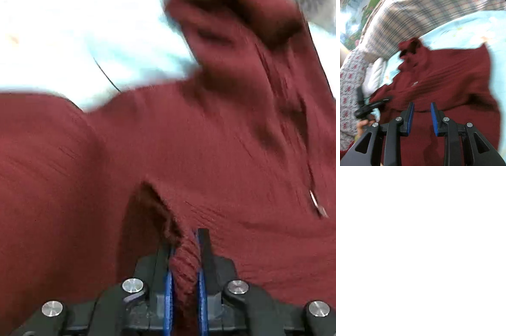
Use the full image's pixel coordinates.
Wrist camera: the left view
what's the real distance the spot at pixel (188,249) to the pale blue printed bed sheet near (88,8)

about 282 mm

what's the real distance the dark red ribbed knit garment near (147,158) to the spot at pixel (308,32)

about 253 mm

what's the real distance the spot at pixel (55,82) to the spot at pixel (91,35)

about 59 mm

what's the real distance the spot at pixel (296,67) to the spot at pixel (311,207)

about 161 mm

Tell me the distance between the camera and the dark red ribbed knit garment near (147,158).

about 163 mm

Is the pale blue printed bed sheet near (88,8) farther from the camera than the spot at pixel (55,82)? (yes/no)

yes

